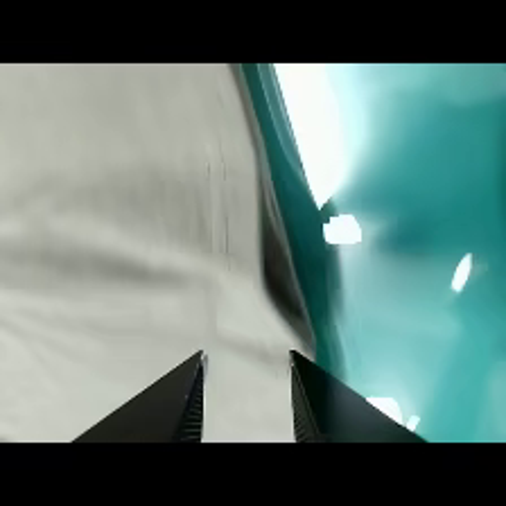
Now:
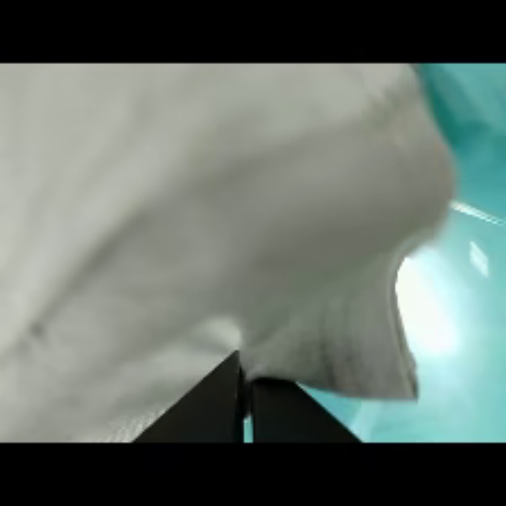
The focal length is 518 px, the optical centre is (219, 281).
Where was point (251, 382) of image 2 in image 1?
on the gripper
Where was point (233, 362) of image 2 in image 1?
on the gripper
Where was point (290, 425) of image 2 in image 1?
on the gripper
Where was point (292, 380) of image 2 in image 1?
on the gripper
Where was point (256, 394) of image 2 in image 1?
on the gripper
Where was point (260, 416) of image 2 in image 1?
on the gripper
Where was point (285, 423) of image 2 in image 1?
on the gripper
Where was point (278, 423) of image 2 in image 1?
on the gripper
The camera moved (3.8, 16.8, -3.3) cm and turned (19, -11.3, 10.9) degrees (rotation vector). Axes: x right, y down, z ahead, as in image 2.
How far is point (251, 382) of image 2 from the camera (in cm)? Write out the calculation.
Match in image 1: it moves with the camera, so can't triangulate
Depth by eye ≈ 14.2 cm
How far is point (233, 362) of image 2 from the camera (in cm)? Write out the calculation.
Match in image 1: it moves with the camera, so can't triangulate
Depth by eye ≈ 15.2 cm
